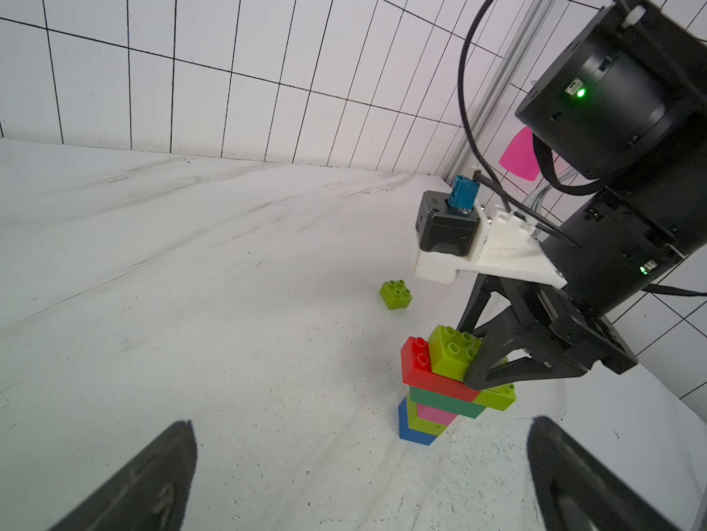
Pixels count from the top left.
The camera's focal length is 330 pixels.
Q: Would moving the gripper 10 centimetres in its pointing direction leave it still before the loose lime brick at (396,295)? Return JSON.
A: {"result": true}
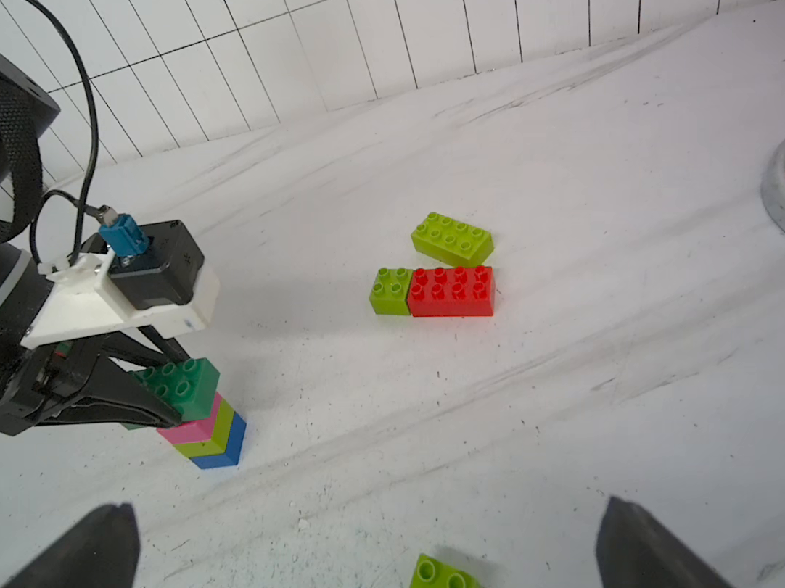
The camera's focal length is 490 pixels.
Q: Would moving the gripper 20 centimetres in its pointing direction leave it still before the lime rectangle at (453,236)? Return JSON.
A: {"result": true}
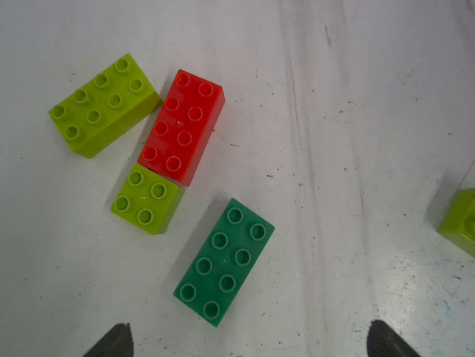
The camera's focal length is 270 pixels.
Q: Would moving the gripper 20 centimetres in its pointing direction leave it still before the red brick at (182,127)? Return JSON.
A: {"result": false}
